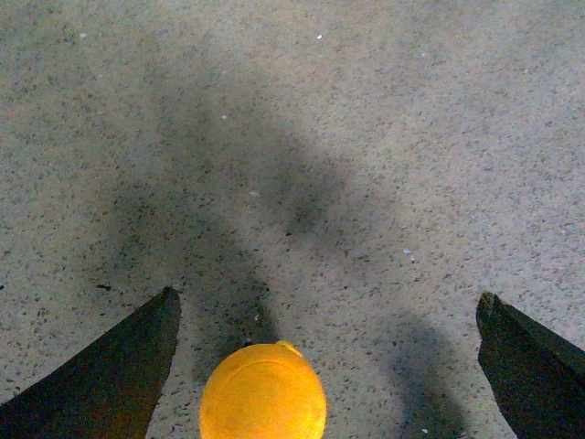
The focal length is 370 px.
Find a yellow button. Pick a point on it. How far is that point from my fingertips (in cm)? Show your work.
Where the fingertips would meet: pixel (324, 301), depth ≈ 10.2 cm
Yellow button: pixel (263, 391), depth ≈ 10.0 cm
Ahead = object depth - fingertip depth = 10.0 - 10.2 = -0.2 cm
Right of the fingertips ≈ -1.7 cm
Down from the fingertips ≈ 2.5 cm
Distance = sqrt(ahead^2 + right^2 + down^2) = sqrt((-0.2)^2 + (-1.7)^2 + 2.5^2) = 3.0 cm
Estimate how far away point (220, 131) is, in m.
0.227
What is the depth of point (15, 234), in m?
0.181
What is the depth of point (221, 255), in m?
0.195
